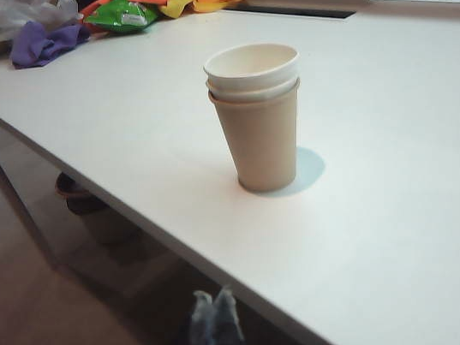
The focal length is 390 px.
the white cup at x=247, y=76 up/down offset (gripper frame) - Down 2 centimetres
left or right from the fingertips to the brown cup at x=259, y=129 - Right
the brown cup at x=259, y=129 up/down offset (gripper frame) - Down 7 centimetres
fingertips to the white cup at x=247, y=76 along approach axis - 20 centimetres
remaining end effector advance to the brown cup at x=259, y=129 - 20 centimetres
